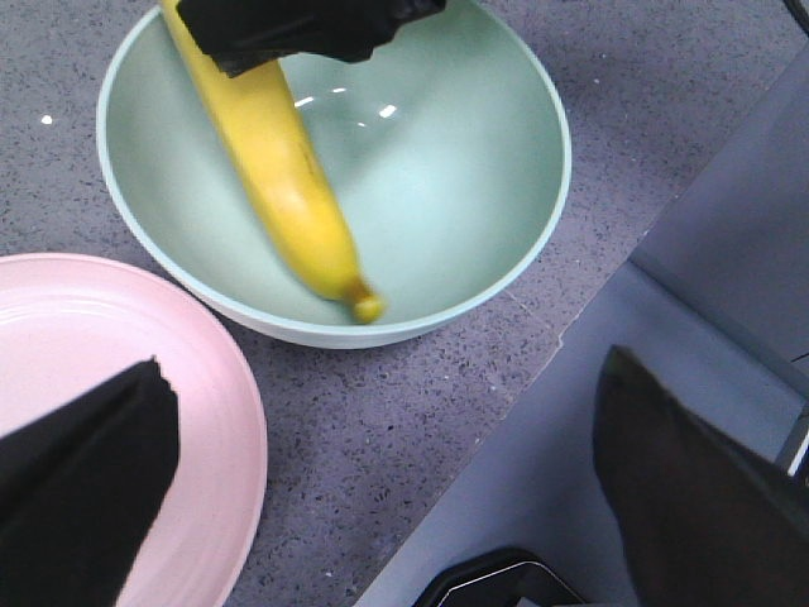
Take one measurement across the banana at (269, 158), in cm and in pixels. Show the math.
Physical size ≈ 3.5 cm
Edges: (238, 174), (309, 140)
Apparent size = √((309 − 238)² + (174 − 140)²) = 79 px
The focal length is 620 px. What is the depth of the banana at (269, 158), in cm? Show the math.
Depth = focal length × physical size ÷ apparent size = 620 × 3.5 ÷ 79 = 27.5 cm
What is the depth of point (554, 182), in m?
0.27
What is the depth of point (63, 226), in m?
0.32
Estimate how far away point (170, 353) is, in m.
0.29
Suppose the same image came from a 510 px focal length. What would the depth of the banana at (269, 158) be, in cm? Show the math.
Depth = focal length × physical size ÷ apparent size = 510 × 3.5 ÷ 79 = 22.6 cm
